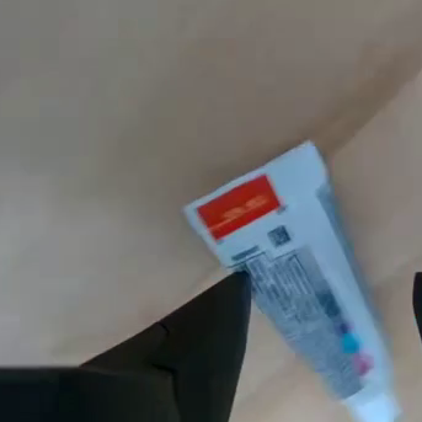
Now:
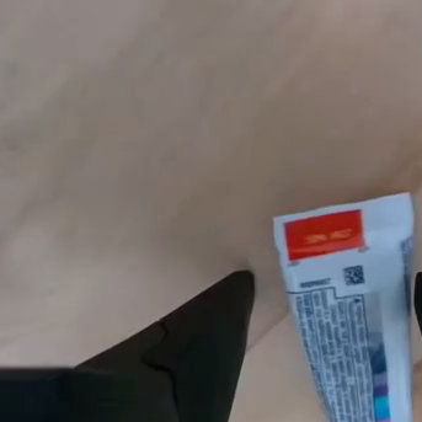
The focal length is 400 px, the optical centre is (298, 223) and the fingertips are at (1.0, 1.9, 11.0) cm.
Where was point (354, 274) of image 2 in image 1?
[279, 235]
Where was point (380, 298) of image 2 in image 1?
[312, 249]
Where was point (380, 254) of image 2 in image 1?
[299, 209]
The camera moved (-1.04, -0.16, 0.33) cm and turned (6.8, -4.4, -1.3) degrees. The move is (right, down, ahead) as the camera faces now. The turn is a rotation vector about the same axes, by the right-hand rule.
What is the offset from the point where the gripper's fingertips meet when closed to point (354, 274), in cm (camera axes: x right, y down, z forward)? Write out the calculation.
Match in image 1: (279, 235)
Lens distortion: small
With the camera's turn undone = (279, 235) rotated by (-6.8, 4.4, 1.3) degrees = (309, 283)
Disparity in x = 309 − 354 = -45 px
Pixels from centre = 309 − 298 = 11 px
Depth = (focal length × move right − pixels from centre × move ahead) ÷ disparity = (400 × (-1.04) − 11 × 0.33) ÷ (-45) = (-416 − 3.63) ÷ (-45) = -419.63 ÷ (-45) = 9.3 cm
Right of the camera = (x − centre x) × depth ÷ focal length = (354 − 298) × 9.3 ÷ 400 = 1.3 cm
Down from the camera = (y − centre y) × depth ÷ focal length = (274 − 223) × 9.3 ÷ 400 = 1.2 cm
From the fingertips = (right, down, depth) − fingertips = (1.3, 1.2, 9.3) − (1.0, 1.9, 11.0) = (0.3, -0.7, -1.7) cm
Would the fingertips close on that exact spot? maybe
